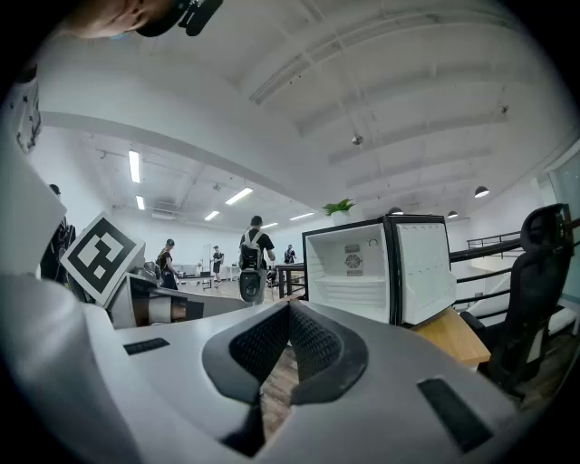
Compared with the shelf at (348, 285), is the point at (175, 250) closer to the camera? Answer yes or no.
no
Which object lies further away from the lens, the point at (227, 240) or the point at (176, 167)?
the point at (227, 240)
How much distance separates the camera from the point at (315, 275)? A rough figure will do.
approximately 0.7 m
